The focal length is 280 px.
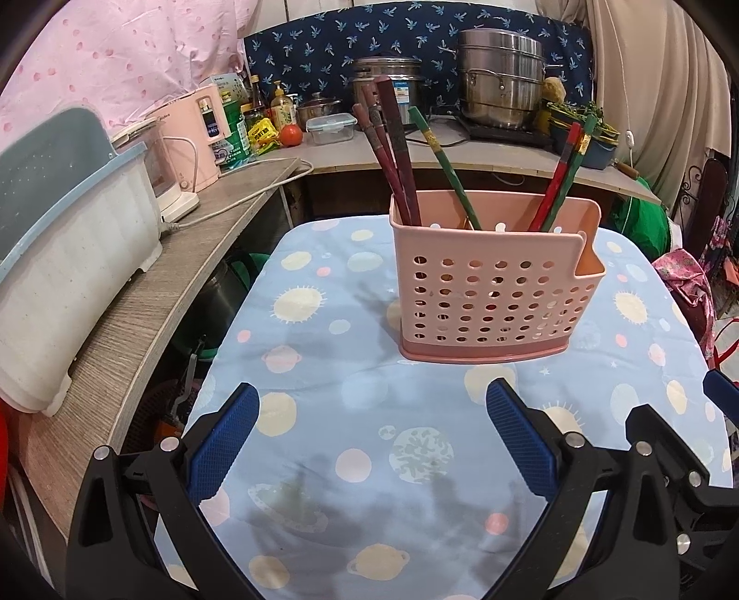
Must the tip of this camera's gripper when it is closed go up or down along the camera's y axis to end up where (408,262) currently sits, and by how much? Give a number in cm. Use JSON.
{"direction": "up", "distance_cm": 6.0}

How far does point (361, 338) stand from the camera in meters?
0.296

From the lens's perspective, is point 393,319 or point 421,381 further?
point 393,319

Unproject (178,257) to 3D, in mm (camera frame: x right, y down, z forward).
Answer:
(-281, -61, 343)

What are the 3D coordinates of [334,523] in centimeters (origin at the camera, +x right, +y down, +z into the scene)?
(-2.8, 17.3, 16.8)

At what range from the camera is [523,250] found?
0.543 feet

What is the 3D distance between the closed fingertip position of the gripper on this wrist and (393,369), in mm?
139

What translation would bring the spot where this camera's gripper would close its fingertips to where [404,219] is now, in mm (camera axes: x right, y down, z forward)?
(26, -96, 78)

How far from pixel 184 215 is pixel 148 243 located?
154 mm

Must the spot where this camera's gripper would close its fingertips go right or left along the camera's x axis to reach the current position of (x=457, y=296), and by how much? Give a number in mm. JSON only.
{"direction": "right", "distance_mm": 65}

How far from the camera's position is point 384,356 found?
277 mm

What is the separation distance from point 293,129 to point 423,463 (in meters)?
0.913

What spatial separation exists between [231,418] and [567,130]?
35.64 inches

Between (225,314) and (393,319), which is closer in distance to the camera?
(393,319)

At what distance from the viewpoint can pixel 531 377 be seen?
0.766 feet

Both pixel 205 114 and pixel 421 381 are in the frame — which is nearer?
pixel 421 381

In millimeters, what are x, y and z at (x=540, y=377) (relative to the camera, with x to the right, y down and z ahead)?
(164, 76, 231)

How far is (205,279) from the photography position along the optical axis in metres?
0.320

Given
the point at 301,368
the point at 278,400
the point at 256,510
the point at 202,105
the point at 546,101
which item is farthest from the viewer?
the point at 546,101

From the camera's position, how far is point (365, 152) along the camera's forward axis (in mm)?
647

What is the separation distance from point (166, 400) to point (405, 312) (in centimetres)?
55.3

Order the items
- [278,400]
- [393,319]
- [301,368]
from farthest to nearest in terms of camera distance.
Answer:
[393,319] → [301,368] → [278,400]

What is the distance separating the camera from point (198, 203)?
1.509ft

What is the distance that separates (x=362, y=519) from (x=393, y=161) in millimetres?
272

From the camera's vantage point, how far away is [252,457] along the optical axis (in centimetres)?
21.0

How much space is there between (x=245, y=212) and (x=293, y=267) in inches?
5.13

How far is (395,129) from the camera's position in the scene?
4.47 inches
